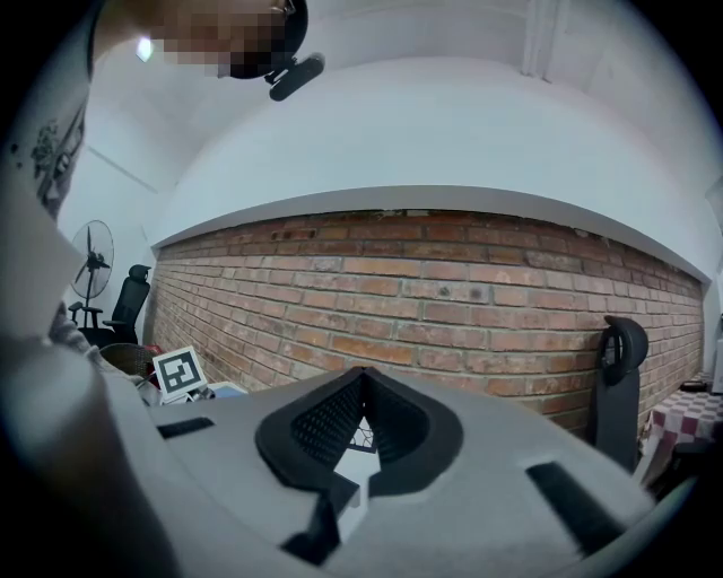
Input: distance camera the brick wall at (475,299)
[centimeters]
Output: 39.5
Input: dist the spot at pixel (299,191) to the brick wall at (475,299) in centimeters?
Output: 59.3
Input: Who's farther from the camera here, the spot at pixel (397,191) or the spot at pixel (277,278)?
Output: spot at pixel (277,278)
